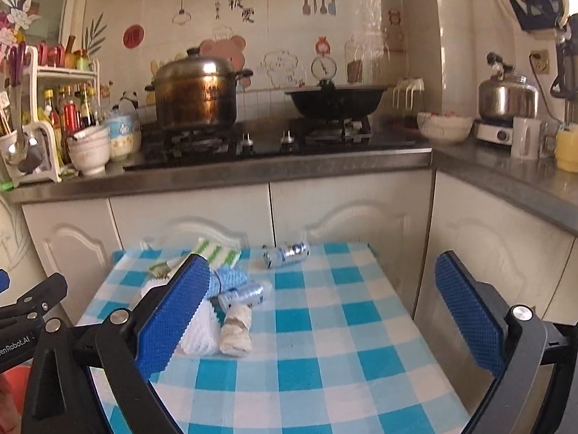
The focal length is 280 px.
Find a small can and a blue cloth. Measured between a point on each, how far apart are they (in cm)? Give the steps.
Small can: at (291, 253), depth: about 55.5 cm
Blue cloth: at (341, 382), depth: about 29.2 cm
Offset across the image: about 14.4 cm
Depth offset = 55.5 - 29.2 = 26.3 cm
Straight-line distance = sqrt(offset across the image^2 + depth offset^2) = sqrt(14.4^2 + 26.3^2) = 30.0 cm
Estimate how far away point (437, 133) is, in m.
0.71
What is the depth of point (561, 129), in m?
0.48
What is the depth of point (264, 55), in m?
1.00
